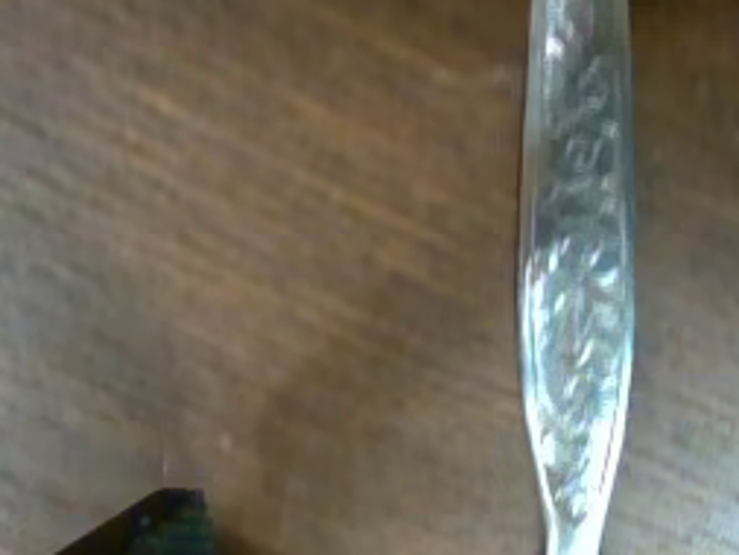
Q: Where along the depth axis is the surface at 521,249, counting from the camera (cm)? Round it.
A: 9 centimetres
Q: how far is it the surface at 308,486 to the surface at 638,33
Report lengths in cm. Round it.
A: 6 centimetres
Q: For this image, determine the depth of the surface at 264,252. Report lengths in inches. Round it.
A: 4 inches
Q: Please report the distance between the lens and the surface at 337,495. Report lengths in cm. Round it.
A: 11 centimetres
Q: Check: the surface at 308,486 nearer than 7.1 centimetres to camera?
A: no
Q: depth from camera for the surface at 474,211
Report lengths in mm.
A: 92 millimetres
